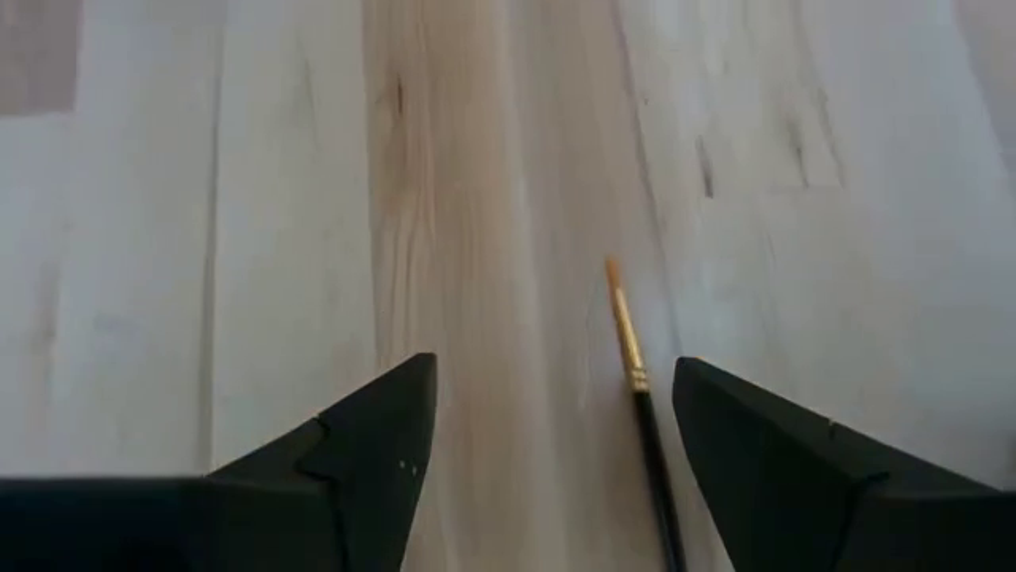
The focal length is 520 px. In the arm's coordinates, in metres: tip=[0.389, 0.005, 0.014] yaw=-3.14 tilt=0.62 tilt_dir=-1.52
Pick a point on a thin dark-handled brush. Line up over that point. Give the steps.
Thin dark-handled brush: pixel (637, 390)
Going straight down, the gripper lands at: (552, 385)
Error right in the picture ~ 0.022 m
Error up in the picture ~ -0.001 m
Picture right, in the arm's axes = (cos(yaw), sin(yaw)) = (cos(-3.14), sin(-3.14)) = (-1.000, -0.002)
Picture up, in the arm's axes = (-sin(yaw), cos(yaw)) = (0.002, -1.000)
Move = error right * picture right + error up * picture up = 0.022 * (-1.000, -0.002) + (-0.001) * (0.002, -1.000) = (-0.022, 0.001) m
New position = tip + move = (0.389, 0.005) + (-0.022, 0.001) = (0.367, 0.006) m
Length of the move = sqrt((-0.022)**2 + 0.001**2) = 0.022 m
Lined up already (within 0.02 m)? 0.022 >= 0.02, so no
